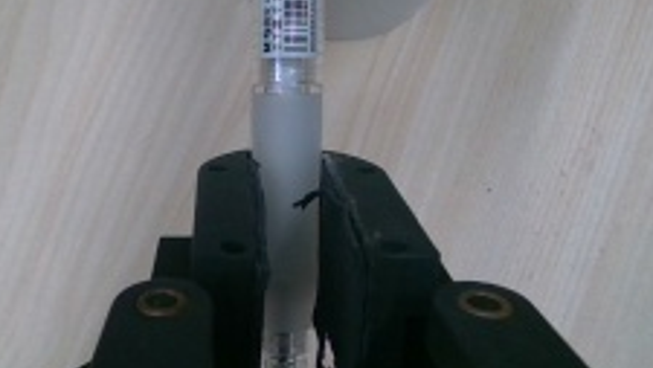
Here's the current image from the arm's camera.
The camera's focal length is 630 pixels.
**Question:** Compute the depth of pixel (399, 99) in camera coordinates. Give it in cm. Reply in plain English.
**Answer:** From where the picture was taken, pixel (399, 99) is about 24.1cm away.

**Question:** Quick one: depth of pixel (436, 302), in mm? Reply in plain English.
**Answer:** Pixel (436, 302) sits 76mm from the camera.

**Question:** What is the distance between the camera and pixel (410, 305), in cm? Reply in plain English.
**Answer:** From the lens, pixel (410, 305) is about 8.1cm away.

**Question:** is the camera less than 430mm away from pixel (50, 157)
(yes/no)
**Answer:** yes

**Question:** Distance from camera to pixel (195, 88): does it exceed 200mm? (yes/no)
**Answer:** yes

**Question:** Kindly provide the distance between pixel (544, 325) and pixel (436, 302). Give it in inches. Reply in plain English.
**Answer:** Straight-line distance, pixel (544, 325) to pixel (436, 302): 0.5in.

